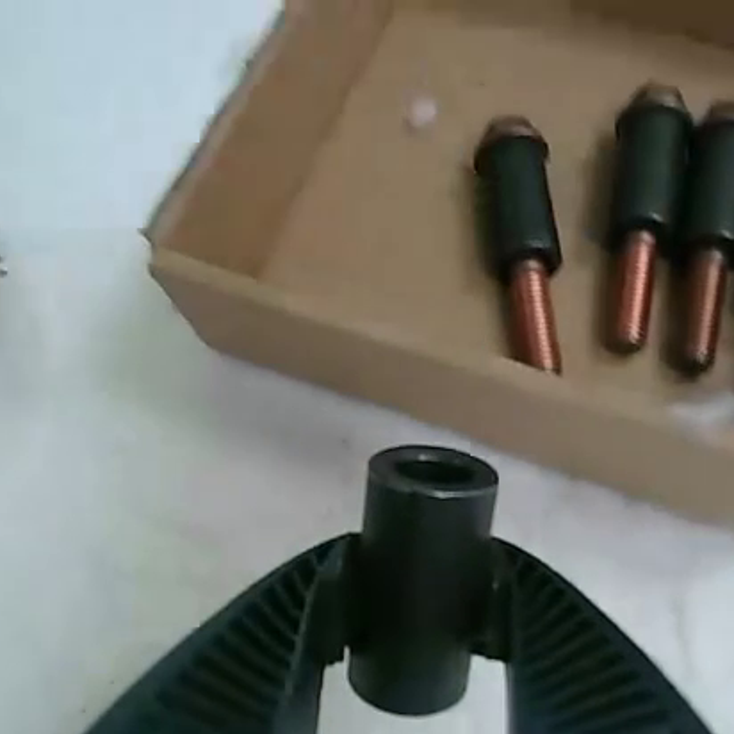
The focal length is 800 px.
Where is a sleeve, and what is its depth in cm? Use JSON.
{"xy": [428, 508], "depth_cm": 10.9}
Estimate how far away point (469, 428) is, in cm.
19.4
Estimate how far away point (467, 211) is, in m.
0.22
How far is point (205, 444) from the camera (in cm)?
20.9
